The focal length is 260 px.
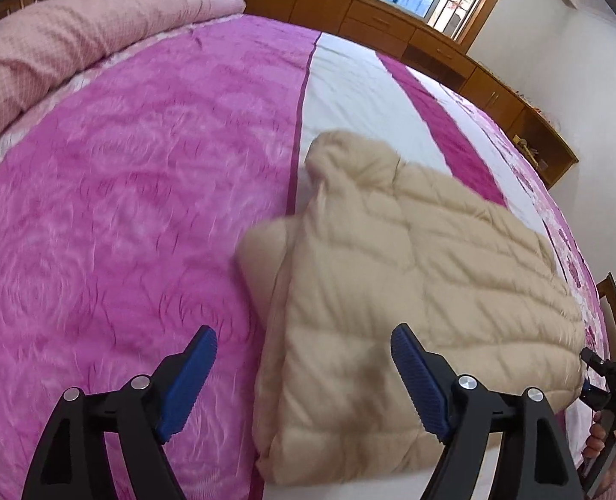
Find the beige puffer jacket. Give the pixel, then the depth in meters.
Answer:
(412,290), 0.152 meters

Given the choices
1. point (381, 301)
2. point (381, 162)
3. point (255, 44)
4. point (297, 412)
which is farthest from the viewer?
point (255, 44)

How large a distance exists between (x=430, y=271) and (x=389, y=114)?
431 mm

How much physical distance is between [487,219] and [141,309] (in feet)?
1.066

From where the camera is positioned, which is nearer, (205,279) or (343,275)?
(343,275)

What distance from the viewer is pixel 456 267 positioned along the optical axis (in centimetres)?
17.5

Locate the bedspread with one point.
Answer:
(112, 196)

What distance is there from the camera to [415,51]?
1.509m

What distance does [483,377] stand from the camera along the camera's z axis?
12.6cm

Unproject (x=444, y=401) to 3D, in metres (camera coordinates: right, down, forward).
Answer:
(0.043, 0.047, 0.065)

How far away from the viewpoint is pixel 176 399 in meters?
0.066

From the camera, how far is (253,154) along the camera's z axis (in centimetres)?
27.7

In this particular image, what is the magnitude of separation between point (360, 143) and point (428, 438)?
229 mm

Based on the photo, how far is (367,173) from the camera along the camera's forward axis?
207 mm

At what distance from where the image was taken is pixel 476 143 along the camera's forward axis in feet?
2.016

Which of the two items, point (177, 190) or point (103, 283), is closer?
point (103, 283)

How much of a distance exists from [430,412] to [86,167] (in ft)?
1.095

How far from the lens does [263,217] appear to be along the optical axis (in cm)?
23.2

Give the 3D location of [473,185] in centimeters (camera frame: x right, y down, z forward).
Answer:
(32.0, -12.9, 43.3)
